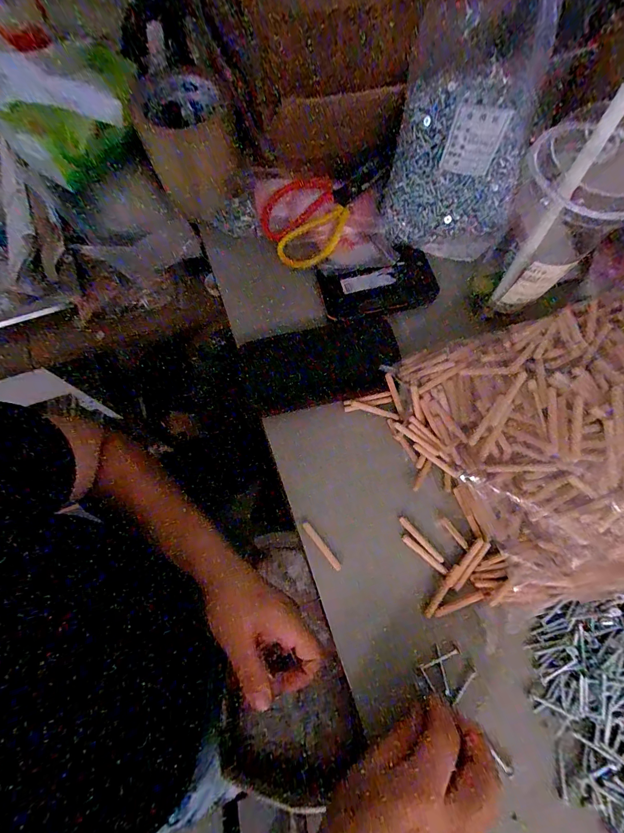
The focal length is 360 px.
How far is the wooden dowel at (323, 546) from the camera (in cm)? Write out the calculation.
Edge pixels: (303, 521), (340, 570)
Real size ≈ 5.4 cm
Size in pixels = √((340 - 303)² + (570 - 521)²) = 61 px
Depth = focal length · real size / size in pixels = 360 · 5.4 / 61 = 31.9 cm
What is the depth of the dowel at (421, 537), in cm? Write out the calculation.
Edge pixels: (399, 516), (443, 563)
Real size ≈ 5.7 cm
Size in pixels = √((443 - 399)² + (563 - 516)²) = 64 px
Depth = focal length · real size / size in pixels = 360 · 5.7 / 64 = 32.1 cm
